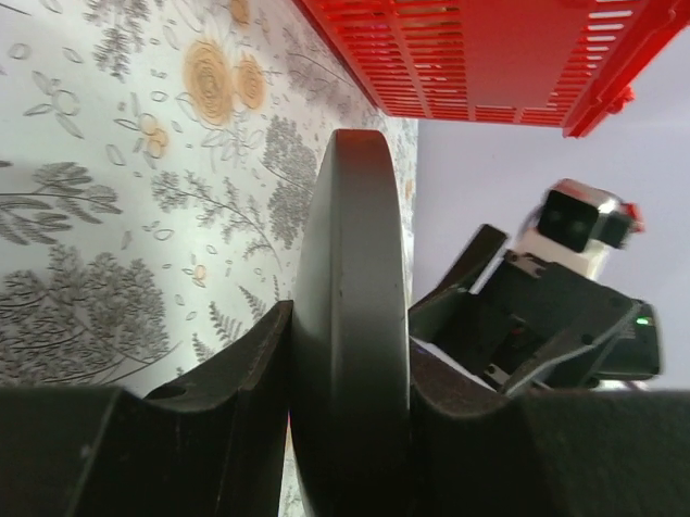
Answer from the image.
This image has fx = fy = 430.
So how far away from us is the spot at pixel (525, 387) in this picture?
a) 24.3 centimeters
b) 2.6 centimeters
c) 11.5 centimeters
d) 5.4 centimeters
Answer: a
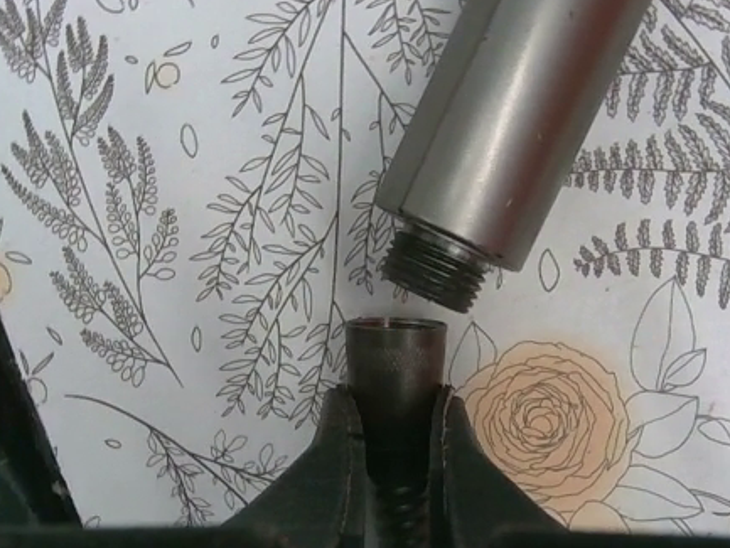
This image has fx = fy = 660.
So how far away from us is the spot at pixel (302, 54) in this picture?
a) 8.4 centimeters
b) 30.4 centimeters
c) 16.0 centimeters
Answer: c
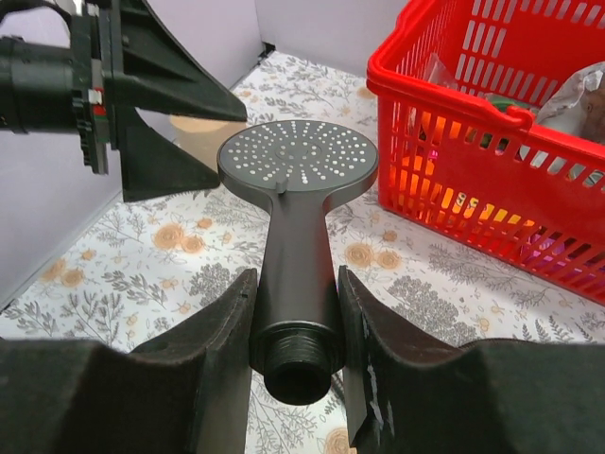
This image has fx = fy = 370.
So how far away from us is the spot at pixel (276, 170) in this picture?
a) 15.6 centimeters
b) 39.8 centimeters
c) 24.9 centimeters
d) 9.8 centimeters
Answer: c
